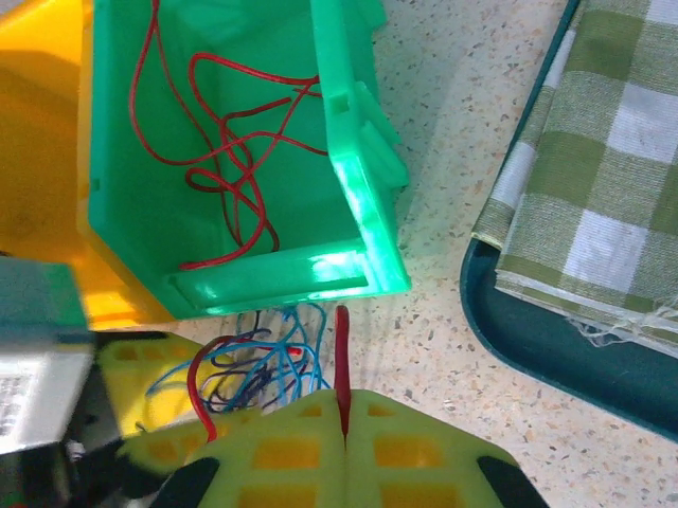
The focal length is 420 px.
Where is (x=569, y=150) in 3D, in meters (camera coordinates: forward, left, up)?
(0.154, -0.086, 0.040)

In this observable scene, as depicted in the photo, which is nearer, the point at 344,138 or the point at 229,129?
the point at 344,138

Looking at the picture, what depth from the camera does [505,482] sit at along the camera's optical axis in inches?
2.21

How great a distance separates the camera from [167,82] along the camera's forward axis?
21.5 centimetres

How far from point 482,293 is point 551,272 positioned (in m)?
0.029

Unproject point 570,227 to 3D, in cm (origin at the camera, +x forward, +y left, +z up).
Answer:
(15.3, -8.5, 1.2)

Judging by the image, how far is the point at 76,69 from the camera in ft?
0.860

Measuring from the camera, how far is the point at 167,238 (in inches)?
7.76

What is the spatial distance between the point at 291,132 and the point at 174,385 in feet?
0.471

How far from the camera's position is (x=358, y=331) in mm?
201

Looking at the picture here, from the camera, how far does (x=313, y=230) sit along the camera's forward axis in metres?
0.215

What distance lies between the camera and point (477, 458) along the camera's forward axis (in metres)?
0.062

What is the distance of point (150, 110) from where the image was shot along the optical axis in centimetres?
20.0

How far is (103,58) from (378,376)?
19.0 centimetres

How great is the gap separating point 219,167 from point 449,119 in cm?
12.9

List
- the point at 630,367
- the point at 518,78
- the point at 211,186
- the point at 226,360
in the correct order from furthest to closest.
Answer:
the point at 211,186 → the point at 226,360 → the point at 518,78 → the point at 630,367

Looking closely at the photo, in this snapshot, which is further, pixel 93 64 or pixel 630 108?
pixel 93 64

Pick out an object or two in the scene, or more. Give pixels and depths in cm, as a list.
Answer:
- teal tray [551,355]: 15.9 cm
